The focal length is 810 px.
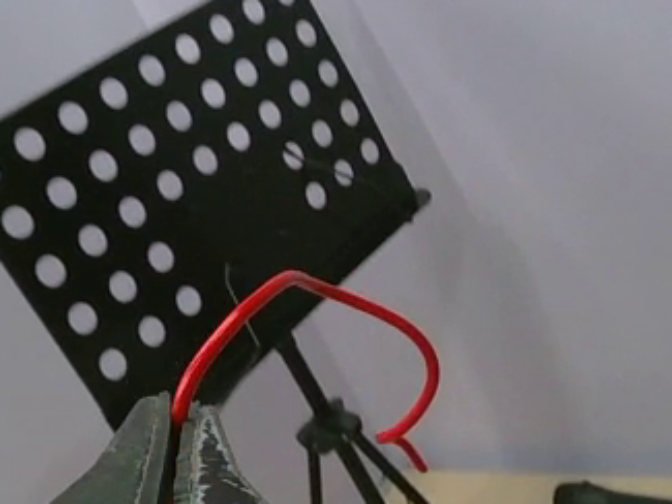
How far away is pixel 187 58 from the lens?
682 mm

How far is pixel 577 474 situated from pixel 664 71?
0.533m

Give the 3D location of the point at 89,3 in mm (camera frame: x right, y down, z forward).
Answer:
(-291, -295, 932)

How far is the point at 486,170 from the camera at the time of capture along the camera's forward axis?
0.893 m

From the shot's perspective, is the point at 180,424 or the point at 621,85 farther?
the point at 621,85

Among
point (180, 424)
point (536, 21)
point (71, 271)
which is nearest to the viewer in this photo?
point (180, 424)

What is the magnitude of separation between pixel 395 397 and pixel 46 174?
69.8 cm

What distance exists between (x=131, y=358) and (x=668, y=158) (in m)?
0.527

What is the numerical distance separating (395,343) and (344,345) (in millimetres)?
89

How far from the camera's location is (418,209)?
2.673ft

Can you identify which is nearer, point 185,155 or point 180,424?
point 180,424

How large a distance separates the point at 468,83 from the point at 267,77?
224 mm

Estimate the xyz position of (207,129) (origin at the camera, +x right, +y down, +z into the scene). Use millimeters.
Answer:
(-111, -105, 687)

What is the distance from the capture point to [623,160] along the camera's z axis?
818 mm

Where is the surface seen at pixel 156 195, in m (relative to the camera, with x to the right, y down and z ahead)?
(-0.147, -0.046, 0.645)

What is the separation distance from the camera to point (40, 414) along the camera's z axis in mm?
789

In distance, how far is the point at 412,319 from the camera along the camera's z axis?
3.465 ft

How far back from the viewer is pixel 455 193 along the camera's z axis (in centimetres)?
92.8

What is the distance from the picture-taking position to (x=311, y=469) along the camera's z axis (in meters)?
0.799

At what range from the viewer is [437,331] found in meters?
1.048

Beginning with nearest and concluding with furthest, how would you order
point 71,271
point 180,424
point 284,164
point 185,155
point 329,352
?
point 180,424, point 71,271, point 185,155, point 284,164, point 329,352

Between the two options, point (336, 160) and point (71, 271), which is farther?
point (336, 160)

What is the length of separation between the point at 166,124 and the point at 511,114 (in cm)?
36.5
